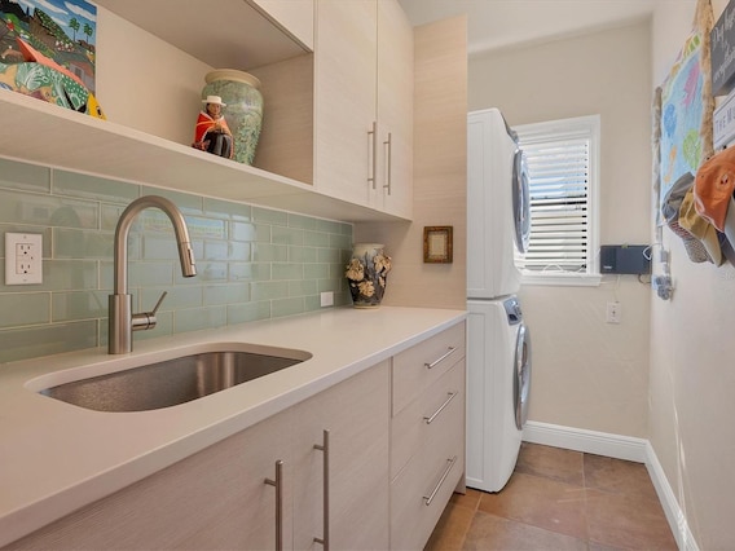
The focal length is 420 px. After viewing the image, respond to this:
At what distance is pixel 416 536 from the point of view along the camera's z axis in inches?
57.0

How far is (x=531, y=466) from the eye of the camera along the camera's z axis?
253 centimetres

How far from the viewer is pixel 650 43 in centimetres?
262

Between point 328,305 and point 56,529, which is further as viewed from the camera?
point 328,305

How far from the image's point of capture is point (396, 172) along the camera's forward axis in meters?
2.00

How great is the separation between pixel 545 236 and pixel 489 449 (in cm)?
148

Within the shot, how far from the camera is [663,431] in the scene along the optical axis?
2.20m

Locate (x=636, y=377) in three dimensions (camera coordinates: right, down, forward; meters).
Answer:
(1.64, 0.62, 2.66)

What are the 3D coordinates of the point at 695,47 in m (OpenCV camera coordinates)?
(1.22, -0.85, 1.64)

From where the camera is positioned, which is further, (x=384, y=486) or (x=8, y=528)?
(x=384, y=486)

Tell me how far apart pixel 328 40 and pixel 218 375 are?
1138mm

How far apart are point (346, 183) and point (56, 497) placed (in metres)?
1.29

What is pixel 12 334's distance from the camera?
904 mm

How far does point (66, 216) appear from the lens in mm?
1004

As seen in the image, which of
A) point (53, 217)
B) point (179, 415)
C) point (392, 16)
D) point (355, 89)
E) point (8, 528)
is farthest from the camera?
point (392, 16)

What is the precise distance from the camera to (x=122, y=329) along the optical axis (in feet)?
3.31

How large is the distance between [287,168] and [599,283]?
221 centimetres

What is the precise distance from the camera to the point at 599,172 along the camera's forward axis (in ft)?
8.95

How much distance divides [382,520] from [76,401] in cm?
83

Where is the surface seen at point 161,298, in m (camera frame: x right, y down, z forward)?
(-0.57, 0.06, 1.14)

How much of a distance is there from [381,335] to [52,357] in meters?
0.86

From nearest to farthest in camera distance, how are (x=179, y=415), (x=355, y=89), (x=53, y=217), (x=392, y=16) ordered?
(x=179, y=415), (x=53, y=217), (x=355, y=89), (x=392, y=16)

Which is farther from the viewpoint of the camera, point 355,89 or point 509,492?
point 509,492
